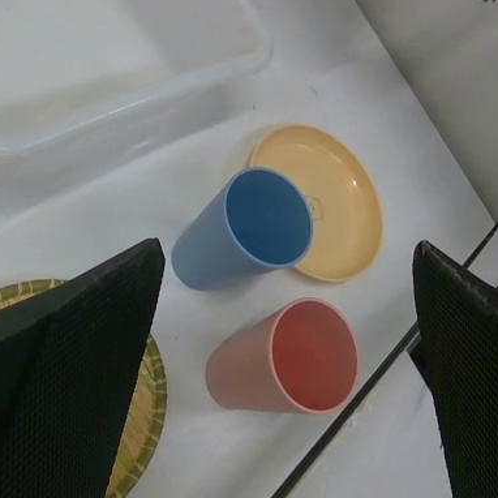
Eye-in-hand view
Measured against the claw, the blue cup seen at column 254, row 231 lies left.
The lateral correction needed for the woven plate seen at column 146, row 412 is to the left.
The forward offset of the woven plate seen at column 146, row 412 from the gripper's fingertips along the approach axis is 3.7 centimetres.
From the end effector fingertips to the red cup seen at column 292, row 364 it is 34.0 centimetres.
